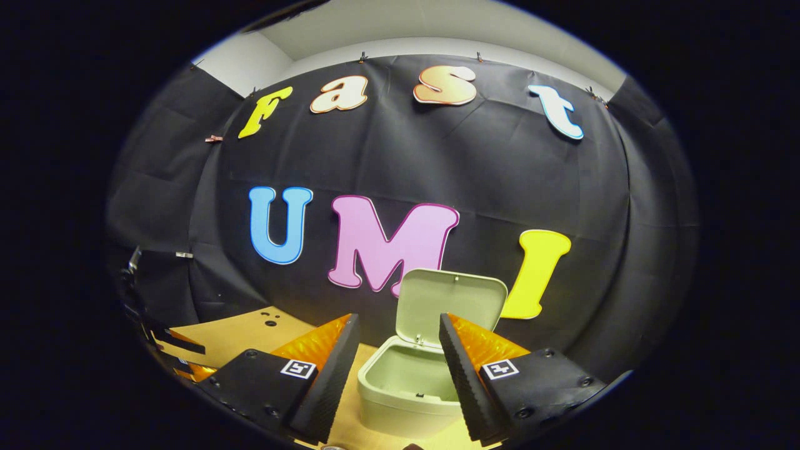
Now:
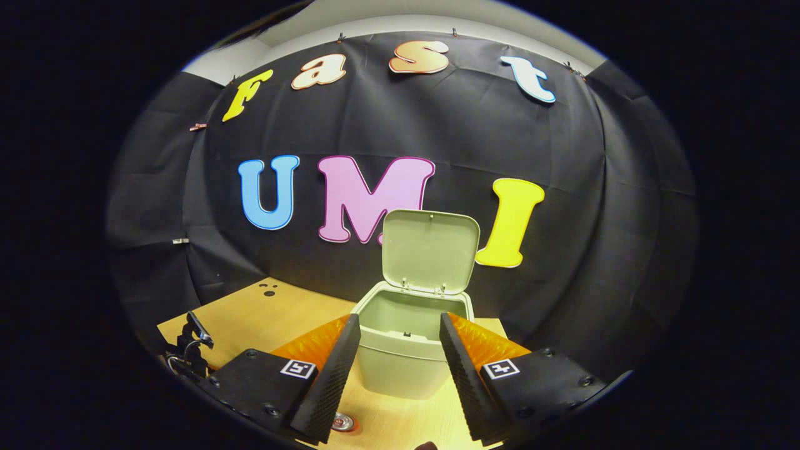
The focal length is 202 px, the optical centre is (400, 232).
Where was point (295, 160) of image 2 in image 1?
[308, 194]
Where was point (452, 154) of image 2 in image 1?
[478, 202]
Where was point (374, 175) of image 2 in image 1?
[392, 221]
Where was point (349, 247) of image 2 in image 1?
[360, 293]
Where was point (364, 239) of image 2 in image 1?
[376, 287]
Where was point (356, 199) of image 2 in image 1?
[371, 245]
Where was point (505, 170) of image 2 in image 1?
[533, 221]
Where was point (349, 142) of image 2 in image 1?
[367, 181]
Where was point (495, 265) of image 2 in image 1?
[513, 317]
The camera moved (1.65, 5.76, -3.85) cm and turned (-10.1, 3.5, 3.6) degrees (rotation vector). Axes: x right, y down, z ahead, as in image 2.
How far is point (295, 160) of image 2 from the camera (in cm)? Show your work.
Match in image 1: (308, 194)
Lens distortion: too large to triangulate
Depth by eye: about 54.8 cm
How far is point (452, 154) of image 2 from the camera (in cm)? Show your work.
Match in image 1: (478, 202)
Lens distortion: too large to triangulate
Depth by eye: about 48.3 cm
